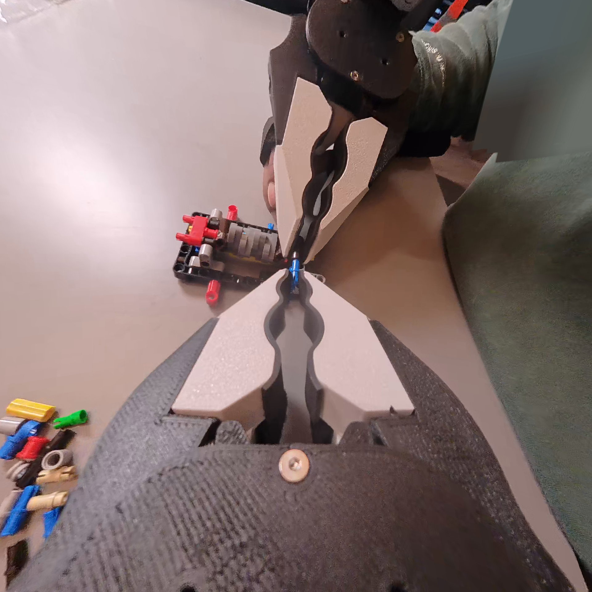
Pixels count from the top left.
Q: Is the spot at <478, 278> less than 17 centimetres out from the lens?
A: No
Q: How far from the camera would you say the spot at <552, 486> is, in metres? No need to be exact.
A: ~0.16 metres
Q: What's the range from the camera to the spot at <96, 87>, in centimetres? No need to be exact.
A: ~24 centimetres
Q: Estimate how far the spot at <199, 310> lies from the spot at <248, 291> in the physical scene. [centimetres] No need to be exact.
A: ~4 centimetres
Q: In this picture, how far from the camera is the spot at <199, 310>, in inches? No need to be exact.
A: ~7 inches
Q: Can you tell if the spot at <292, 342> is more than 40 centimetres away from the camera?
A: No
